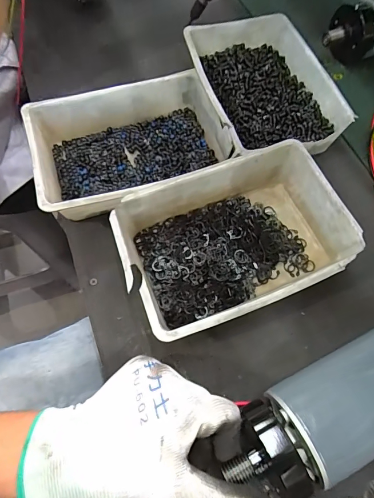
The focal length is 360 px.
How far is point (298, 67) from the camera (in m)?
0.408
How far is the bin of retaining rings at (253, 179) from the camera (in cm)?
34.3
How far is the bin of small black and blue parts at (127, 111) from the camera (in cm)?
39.3
